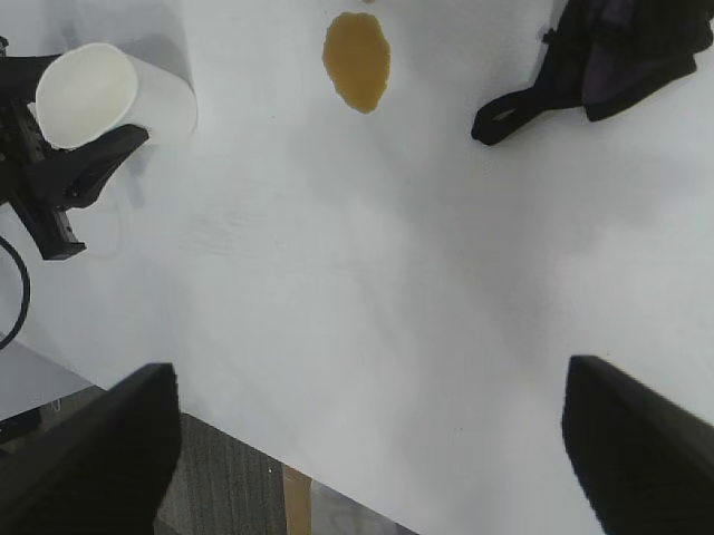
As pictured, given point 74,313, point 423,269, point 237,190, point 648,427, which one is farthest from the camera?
point 74,313

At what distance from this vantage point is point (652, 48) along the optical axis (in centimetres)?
21.2

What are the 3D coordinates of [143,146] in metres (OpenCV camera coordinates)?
(-0.174, -0.087, 0.462)

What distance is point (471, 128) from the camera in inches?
11.47

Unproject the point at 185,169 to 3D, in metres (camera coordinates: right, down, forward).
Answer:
(-0.132, -0.065, 0.435)

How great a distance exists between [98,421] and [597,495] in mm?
89

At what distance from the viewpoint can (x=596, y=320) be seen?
0.272 m

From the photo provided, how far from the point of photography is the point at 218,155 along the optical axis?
0.410 meters

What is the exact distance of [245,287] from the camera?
1.368ft

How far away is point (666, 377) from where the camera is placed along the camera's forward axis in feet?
0.849

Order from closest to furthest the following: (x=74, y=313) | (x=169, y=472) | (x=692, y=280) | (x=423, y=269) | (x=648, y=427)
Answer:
1. (x=648, y=427)
2. (x=169, y=472)
3. (x=692, y=280)
4. (x=423, y=269)
5. (x=74, y=313)

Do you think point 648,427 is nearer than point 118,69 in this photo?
Yes

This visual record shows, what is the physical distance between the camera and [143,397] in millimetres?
103

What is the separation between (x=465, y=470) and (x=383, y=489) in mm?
67

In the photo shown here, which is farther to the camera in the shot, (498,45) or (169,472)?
(498,45)

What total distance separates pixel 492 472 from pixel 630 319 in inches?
4.67

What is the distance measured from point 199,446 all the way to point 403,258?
1.692 meters

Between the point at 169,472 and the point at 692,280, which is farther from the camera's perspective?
the point at 692,280

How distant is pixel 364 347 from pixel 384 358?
0.016 m

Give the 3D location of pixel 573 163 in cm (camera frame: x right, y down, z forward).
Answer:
(9.8, -4.2, 26.5)

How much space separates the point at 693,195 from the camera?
23.9 centimetres

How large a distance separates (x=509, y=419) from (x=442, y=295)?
0.245 ft

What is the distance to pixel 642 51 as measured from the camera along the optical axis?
214 millimetres
